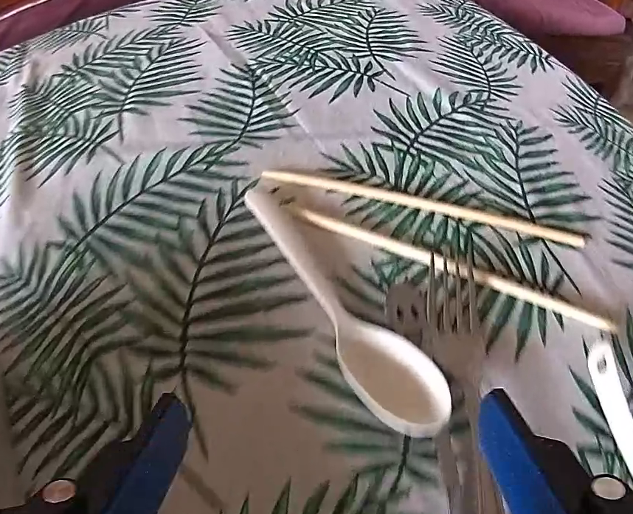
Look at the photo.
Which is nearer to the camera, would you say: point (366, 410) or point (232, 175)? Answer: I'd say point (366, 410).
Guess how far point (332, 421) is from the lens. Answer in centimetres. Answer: About 17.7 cm.
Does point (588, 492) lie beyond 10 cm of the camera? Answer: no
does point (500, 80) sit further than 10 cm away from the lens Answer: yes
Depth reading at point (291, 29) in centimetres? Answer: Depth: 37.7 cm.
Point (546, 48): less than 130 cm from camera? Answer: yes
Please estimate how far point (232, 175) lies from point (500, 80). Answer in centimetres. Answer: roughly 24.5 cm
